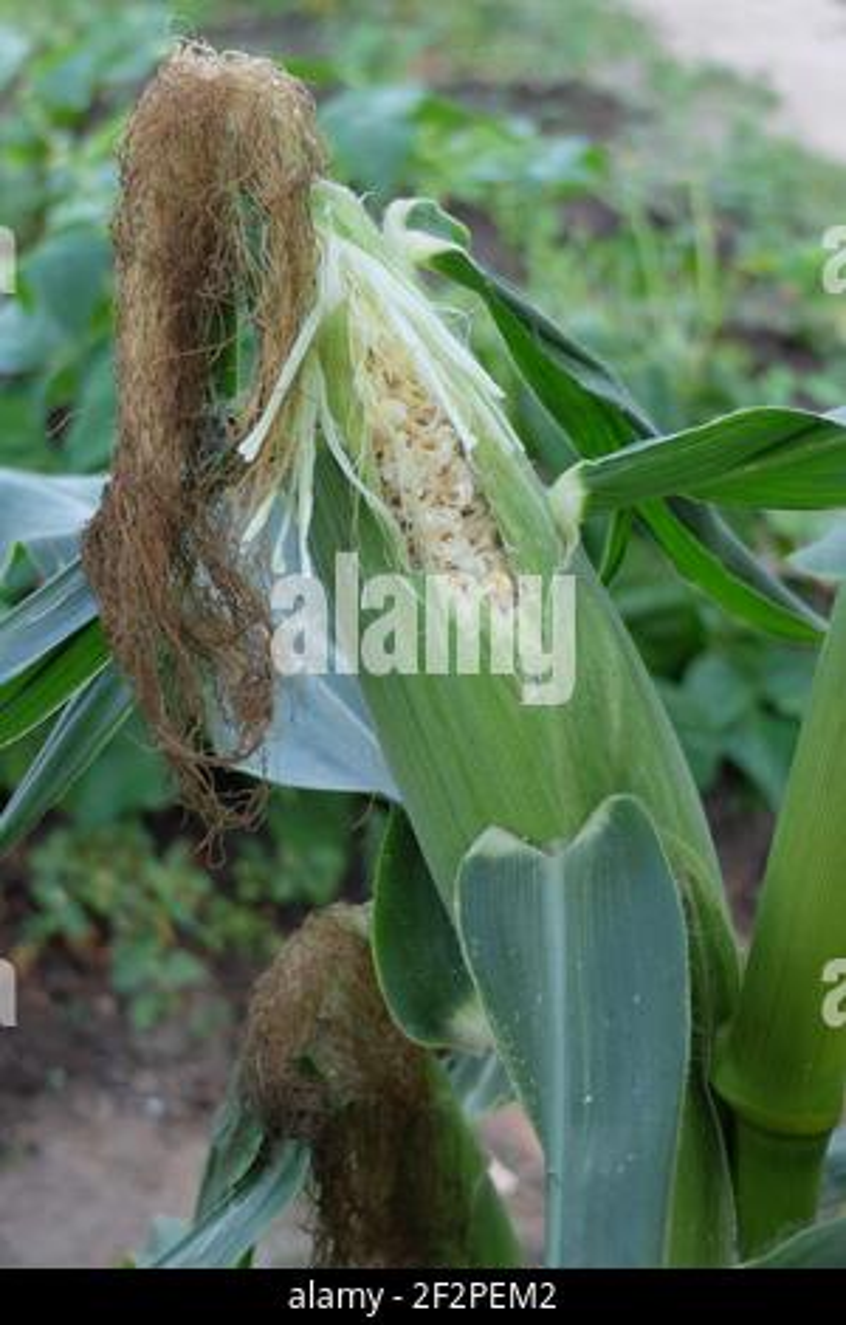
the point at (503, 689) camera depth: 75.5 centimeters.
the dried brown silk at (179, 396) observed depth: 76.0 centimeters.
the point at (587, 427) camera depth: 88.9 centimeters.
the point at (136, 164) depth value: 76.1 centimeters.
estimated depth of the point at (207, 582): 78.1 centimeters.
